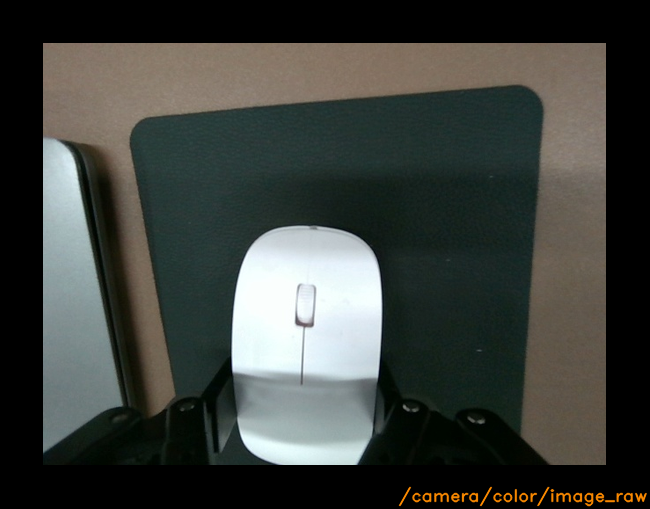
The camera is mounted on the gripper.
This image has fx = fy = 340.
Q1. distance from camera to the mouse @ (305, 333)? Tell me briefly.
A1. 12.3 centimeters from the camera.

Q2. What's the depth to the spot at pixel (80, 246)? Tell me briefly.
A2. Roughly 14.0 centimeters from the viewpoint.

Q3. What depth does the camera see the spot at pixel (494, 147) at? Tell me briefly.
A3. The depth is 13.1 centimeters.

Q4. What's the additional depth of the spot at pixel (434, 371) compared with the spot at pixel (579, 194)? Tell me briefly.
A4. My estimate is 2.0 centimeters.

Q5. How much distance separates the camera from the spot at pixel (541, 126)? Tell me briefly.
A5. Estimated at 12.8 centimeters.

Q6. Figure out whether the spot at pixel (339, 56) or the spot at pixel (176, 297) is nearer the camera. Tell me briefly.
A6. Looks like the spot at pixel (339, 56).

